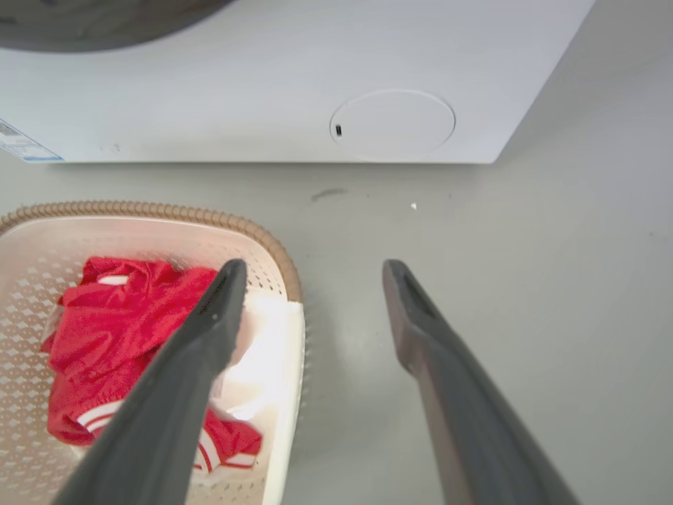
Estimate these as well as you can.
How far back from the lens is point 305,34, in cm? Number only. 24.7
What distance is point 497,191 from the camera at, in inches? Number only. 15.5
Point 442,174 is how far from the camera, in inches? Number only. 16.0
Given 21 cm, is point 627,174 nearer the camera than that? No
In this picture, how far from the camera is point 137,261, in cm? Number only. 34.1
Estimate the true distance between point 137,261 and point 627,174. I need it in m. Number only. 0.526
